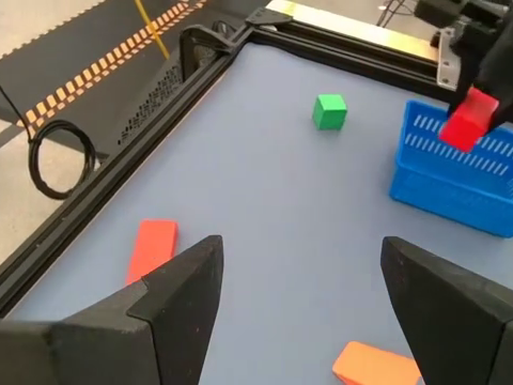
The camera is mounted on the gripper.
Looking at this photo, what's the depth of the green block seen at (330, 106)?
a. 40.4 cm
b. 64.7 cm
a. 40.4 cm
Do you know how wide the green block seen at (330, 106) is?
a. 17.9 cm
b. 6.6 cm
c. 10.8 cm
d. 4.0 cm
d. 4.0 cm
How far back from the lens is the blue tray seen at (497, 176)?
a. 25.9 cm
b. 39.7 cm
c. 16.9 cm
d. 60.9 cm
b. 39.7 cm
